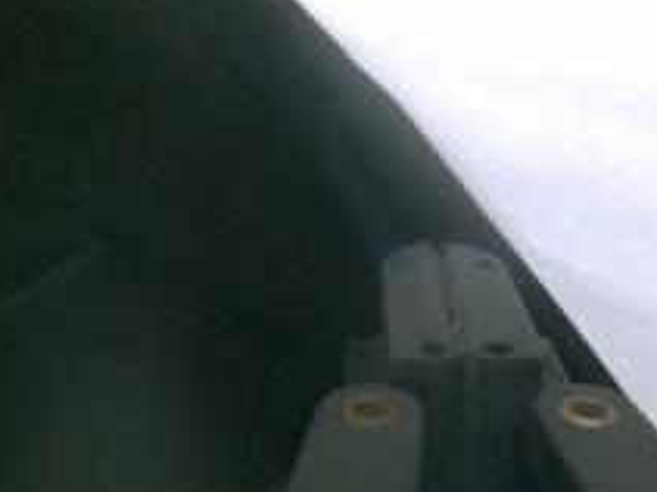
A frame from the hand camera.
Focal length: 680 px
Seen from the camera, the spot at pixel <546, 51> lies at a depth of 15.3 centimetres.
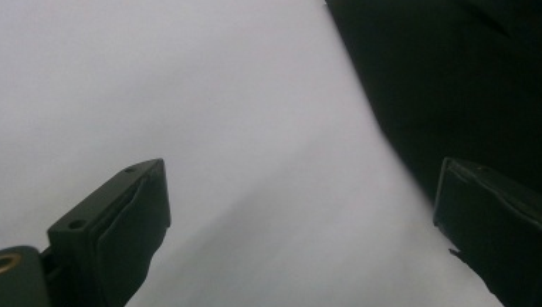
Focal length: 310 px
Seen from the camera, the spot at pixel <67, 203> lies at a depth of 13.9 centimetres.
